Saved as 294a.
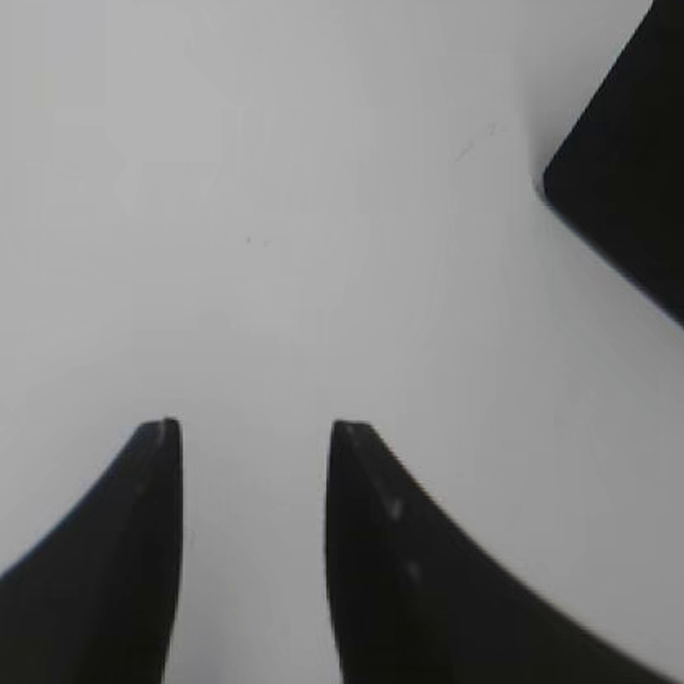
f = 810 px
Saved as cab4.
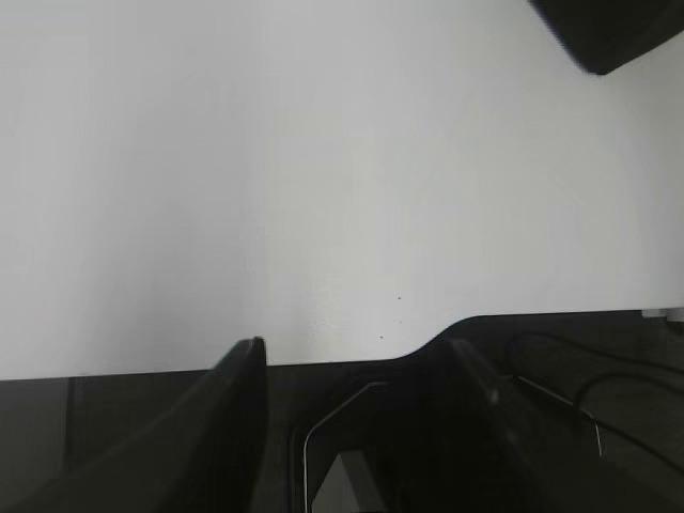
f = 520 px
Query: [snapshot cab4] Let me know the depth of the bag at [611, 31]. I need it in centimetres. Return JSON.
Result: {"estimate_cm": 33.4}
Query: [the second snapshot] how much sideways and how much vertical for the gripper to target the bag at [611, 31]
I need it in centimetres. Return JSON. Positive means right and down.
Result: {"right_cm": 16.5, "down_cm": -7.5}
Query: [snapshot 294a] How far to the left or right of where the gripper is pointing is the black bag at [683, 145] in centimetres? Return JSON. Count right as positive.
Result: {"right_cm": 21.5}
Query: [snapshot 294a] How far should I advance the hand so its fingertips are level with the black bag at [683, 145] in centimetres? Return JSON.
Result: {"estimate_cm": 29.8}
